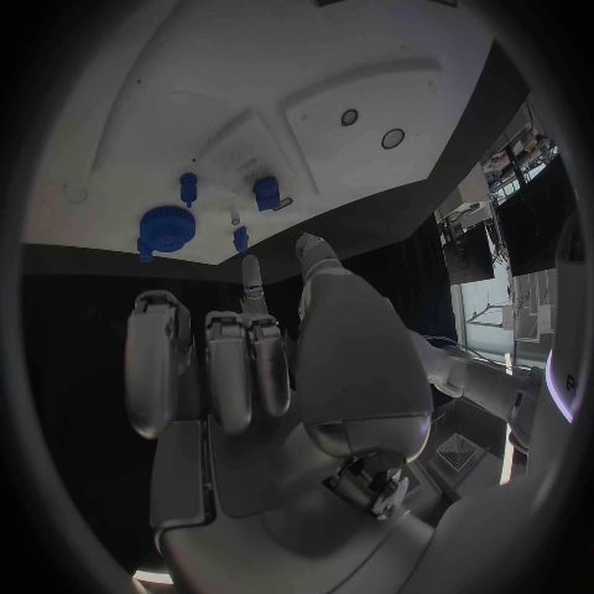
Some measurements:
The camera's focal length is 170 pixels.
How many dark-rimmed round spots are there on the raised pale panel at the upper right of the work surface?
Two round spots.
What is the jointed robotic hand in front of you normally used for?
It is used for grasping and handling objects.
distance from camera to the spot at (342, 248)? Answer in a sentence.
In this image, the depth of the spot at (342, 248) is roughly 44.1 centimeters.
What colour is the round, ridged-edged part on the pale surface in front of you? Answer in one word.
Blue
Need depth of the spot at (163, 230) from the camera. Answer in a sentence.
Measured from the camera, the spot at (163, 230) is 12.7 centimeters away.
